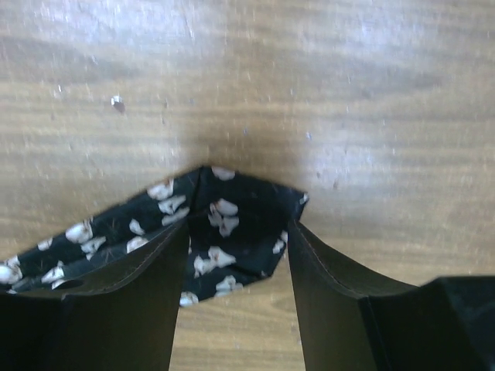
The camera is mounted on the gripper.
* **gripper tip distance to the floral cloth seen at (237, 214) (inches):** 0.4
